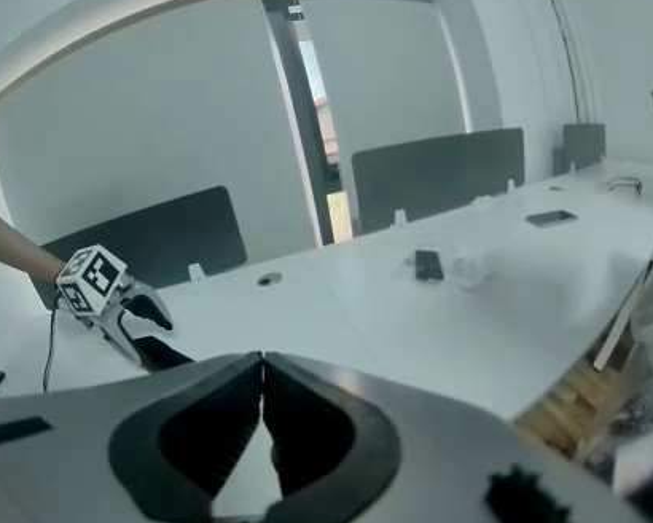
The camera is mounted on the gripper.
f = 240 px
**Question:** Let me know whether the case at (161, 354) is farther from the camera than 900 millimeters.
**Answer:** No.

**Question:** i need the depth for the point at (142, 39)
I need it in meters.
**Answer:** 0.462 meters.

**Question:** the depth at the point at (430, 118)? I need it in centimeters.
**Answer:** 94.7 centimeters.

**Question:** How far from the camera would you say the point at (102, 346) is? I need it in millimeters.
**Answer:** 390 millimeters.

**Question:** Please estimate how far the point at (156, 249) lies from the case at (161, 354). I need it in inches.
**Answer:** 14.2 inches.

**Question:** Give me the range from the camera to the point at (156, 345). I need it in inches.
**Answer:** 15.1 inches.

